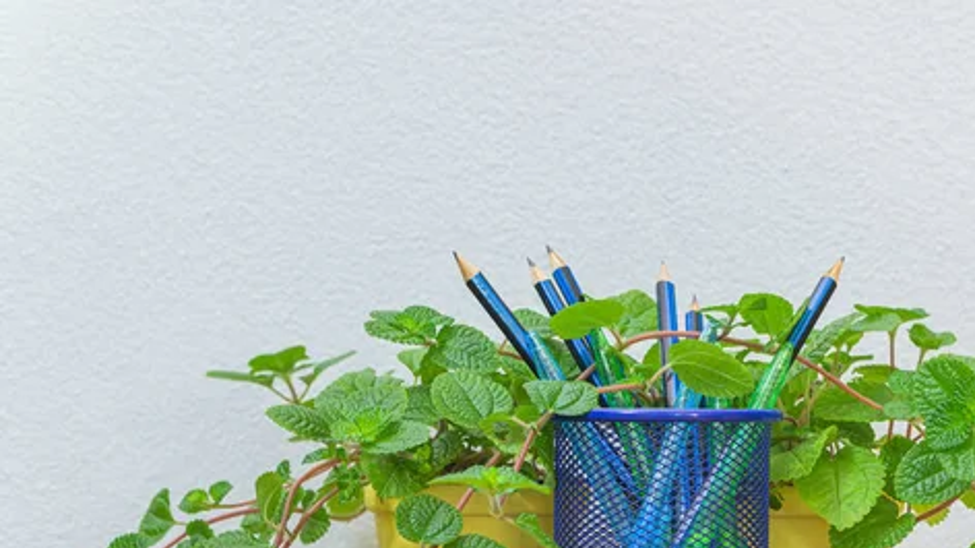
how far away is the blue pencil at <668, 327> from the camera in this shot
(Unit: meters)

It's about 0.92 meters away.

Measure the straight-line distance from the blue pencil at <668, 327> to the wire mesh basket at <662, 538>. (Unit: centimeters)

Around 10 centimeters.

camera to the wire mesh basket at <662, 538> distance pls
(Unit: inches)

Somewhere near 34 inches.

